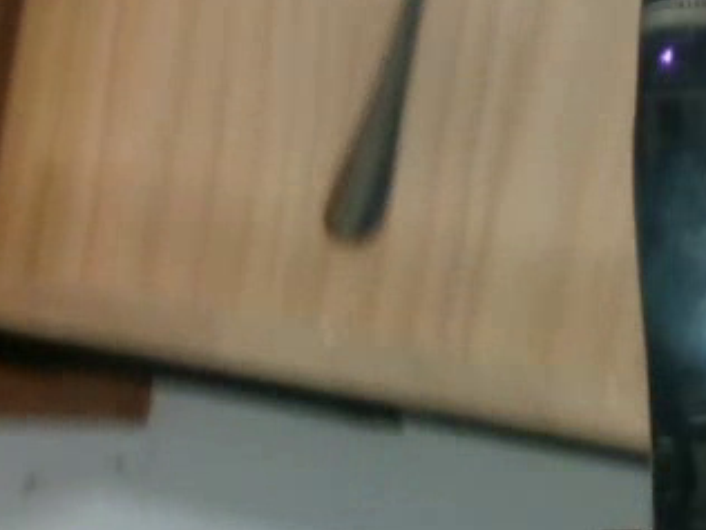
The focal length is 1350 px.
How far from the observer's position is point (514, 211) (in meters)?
0.453

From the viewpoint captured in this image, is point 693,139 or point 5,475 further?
point 5,475

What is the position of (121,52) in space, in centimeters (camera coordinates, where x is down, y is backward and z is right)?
(-7.6, -50.6, -8.3)

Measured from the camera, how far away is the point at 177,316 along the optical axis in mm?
358

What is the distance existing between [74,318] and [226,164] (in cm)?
13.8

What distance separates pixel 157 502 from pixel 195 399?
0.126ft

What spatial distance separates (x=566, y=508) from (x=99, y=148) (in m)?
0.212

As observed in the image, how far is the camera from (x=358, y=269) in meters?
0.465

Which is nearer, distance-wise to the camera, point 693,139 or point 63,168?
point 693,139

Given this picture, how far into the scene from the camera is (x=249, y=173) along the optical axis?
19.09 inches

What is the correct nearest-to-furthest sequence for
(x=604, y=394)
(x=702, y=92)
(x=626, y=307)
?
(x=702, y=92)
(x=604, y=394)
(x=626, y=307)

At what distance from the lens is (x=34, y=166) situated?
507 mm

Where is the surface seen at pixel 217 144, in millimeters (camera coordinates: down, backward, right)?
(-43, -490, -48)

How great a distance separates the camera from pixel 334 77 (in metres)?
0.481

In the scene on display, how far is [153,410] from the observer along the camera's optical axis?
0.481 m

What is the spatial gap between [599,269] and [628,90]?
0.061m

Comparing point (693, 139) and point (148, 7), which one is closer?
point (693, 139)

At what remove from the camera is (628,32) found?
0.453 meters

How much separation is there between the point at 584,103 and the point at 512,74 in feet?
0.088

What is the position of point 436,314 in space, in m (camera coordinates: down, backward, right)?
(0.016, -0.454, 0.028)

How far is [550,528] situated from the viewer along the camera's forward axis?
17.38 inches

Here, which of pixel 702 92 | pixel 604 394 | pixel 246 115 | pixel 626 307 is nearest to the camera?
pixel 702 92

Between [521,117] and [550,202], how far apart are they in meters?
0.031
